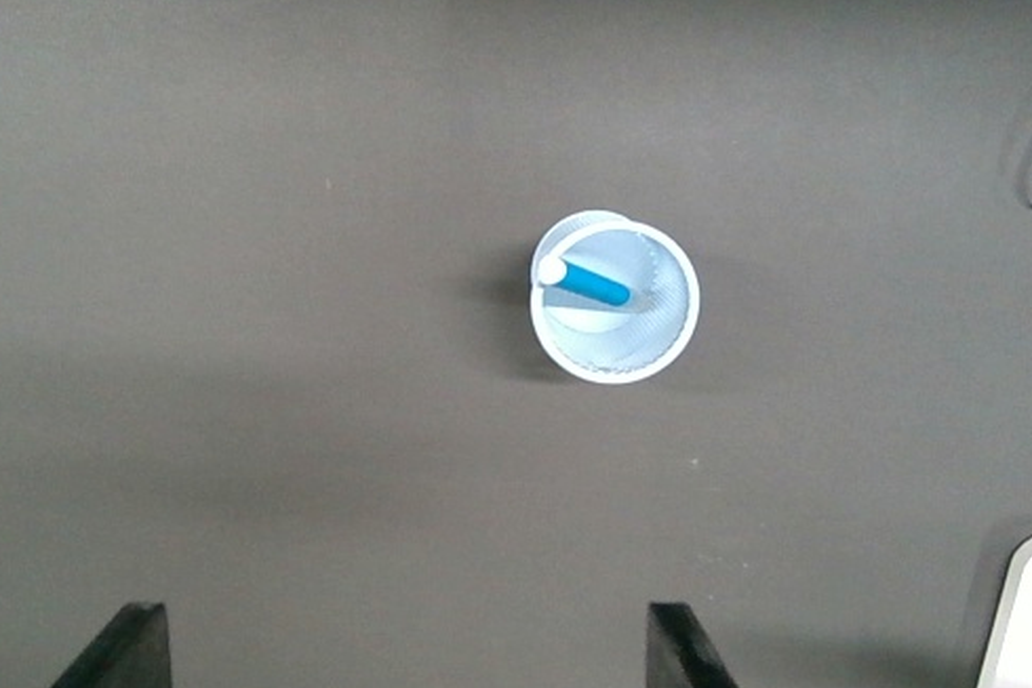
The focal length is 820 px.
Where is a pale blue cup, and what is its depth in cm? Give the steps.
Pixel: (641, 341)
Edge pixels: (614, 213), (614, 383)
Apparent span = 383 - 213 = 170 px
Actual span ≈ 9.4 cm
Depth = focal length × actual span / apparent span = 820 × 9.4 / 170 = 45.3 cm
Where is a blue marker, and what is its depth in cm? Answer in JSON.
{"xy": [592, 282], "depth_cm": 45.6}
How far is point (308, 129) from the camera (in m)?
0.525
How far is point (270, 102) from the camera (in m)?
0.523
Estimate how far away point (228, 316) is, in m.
0.553
